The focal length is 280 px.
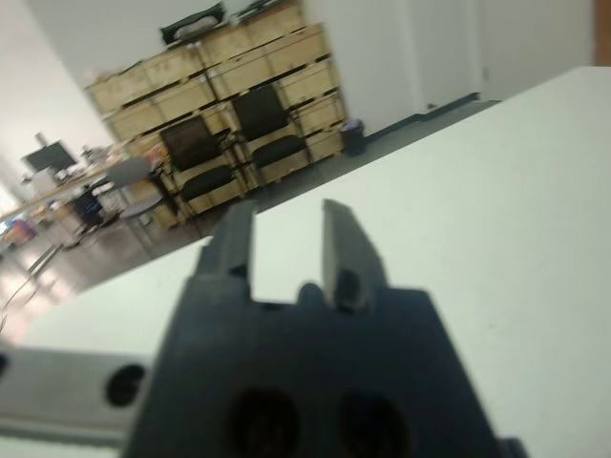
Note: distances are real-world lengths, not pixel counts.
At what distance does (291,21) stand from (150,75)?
1.270m

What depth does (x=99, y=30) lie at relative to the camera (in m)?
2.259

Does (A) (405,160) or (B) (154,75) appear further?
(B) (154,75)

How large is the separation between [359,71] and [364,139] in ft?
1.943

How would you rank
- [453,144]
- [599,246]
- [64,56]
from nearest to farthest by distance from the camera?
[599,246]
[453,144]
[64,56]

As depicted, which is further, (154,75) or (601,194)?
(154,75)

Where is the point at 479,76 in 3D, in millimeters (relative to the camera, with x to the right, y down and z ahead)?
(1808, -1457, 2642)

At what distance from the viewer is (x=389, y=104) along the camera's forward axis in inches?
104.49

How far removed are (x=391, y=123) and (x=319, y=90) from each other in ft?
2.599

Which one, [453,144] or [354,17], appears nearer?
[453,144]

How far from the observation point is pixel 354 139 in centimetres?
257.3

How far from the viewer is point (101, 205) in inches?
139.56

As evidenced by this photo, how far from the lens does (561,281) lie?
0.253m

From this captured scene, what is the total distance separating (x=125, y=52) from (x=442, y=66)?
2.790 metres

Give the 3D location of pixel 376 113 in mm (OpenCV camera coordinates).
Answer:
(833, -1114, 2669)

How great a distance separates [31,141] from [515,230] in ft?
15.411

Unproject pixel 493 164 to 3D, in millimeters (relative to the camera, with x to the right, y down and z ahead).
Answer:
(321, -104, 441)

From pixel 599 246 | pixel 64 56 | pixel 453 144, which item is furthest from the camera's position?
pixel 64 56

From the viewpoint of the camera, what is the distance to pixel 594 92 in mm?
514

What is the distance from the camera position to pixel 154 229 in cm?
284.0

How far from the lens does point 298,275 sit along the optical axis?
15.32 inches

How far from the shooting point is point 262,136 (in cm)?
236.7

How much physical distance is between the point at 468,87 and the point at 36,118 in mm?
4741
